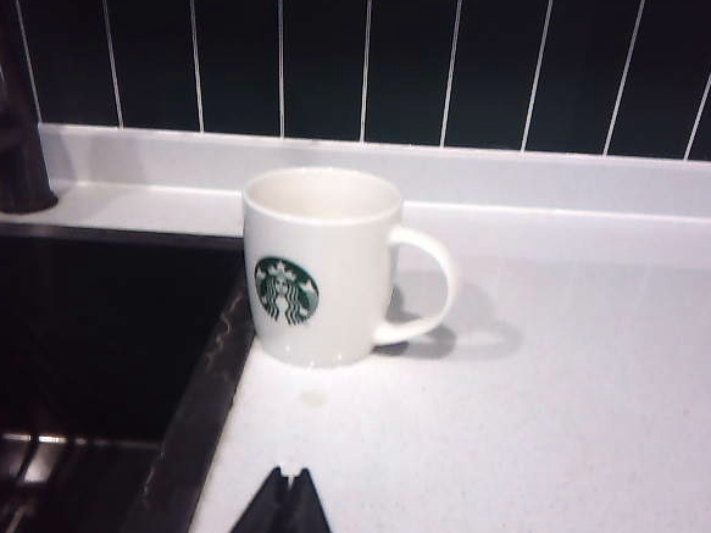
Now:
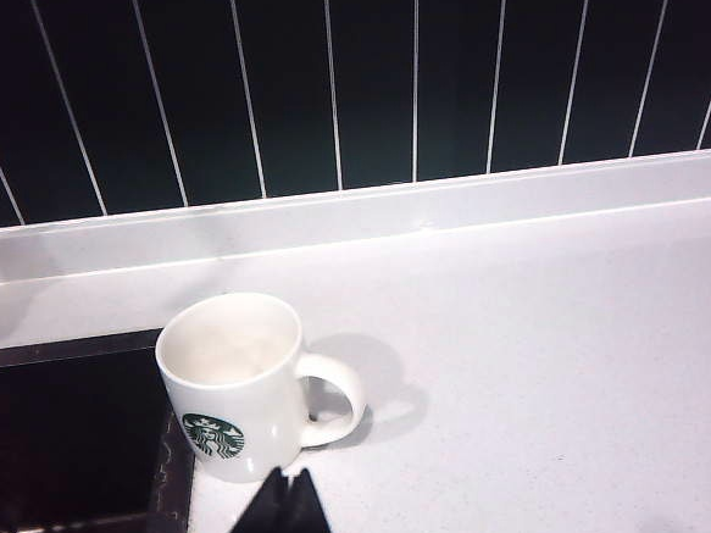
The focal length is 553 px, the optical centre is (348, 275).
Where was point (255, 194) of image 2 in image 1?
[353, 136]
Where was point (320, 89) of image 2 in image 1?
[443, 30]
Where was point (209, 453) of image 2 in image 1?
[275, 315]
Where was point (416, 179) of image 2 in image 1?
[525, 148]
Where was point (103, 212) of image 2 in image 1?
[200, 129]
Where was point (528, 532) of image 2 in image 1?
[646, 472]
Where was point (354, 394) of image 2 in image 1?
[450, 273]
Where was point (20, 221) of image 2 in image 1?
[119, 123]
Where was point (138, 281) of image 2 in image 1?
[220, 202]
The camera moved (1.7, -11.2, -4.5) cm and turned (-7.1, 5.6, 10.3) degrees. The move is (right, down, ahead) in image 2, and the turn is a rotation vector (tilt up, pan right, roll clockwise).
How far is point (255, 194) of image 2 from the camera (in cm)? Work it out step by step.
In image 1: (353, 136)
Lens distortion: small
Without the rotation = (353, 136) rotated by (7.1, -5.6, -10.3) degrees = (266, 66)
Parallax in y = 66 - 194 = -128 px
Pixels from centre = 66 - 275 = -209 px
Depth = (focal length * move down - pixels from centre * move ahead) / parallax = (553 * (-11.2) - (-209) * (-4.5)) / (-128) = (-6193.6 - 940.5) / (-128) = -7134.1 / (-128) = 55.7 cm
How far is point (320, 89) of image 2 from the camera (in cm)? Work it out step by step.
In image 1: (443, 30)
Lens distortion: small
Without the rotation = (443, 30) rotated by (7.1, -5.6, -10.3) degrees = (339, -64)
Parallax in y = -64 - 89 = -153 px
Pixels from centre = -64 - 275 = -339 px
Depth = (focal length * move down - pixels from centre * move ahead) / parallax = (553 * (-11.2) - (-339) * (-4.5)) / (-153) = (-6193.6 - 1525.5) / (-153) = -7719.1 / (-153) = 50.5 cm
